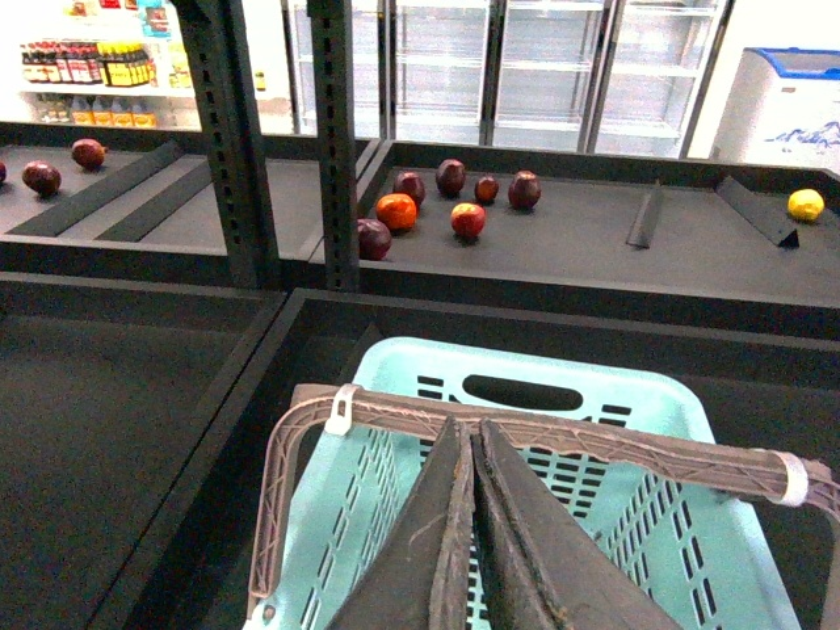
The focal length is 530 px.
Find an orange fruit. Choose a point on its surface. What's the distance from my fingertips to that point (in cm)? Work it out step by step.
Where the fingertips would meet: pixel (465, 431), depth ≈ 10.2 cm
Orange fruit: pixel (395, 209), depth ≈ 111.9 cm
Forward = object depth - fingertip depth = 111.9 - 10.2 = 101.7 cm
Right of the fingertips ≈ -5.9 cm
Down from the fingertips ≈ -26.0 cm
Total distance = sqrt(forward^2 + right^2 + down^2) = sqrt(101.7^2 + (-5.9)^2 + (-26.0)^2) = 105.1 cm
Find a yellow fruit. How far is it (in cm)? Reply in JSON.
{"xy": [806, 204], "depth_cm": 124.3}
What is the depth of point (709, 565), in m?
0.34
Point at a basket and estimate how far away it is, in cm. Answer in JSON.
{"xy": [689, 544], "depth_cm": 36.7}
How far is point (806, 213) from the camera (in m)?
1.25
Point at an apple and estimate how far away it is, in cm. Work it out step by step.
Position in the image: (467, 215)
Opposite edges: (467, 204), (467, 239)
Apparent span = 239 - 204 = 35 px
Actual span ≈ 7.6 cm
Distance = focal length * actual span / apparent span = 530 * 7.6 / 35 = 115.1 cm
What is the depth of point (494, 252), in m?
1.09
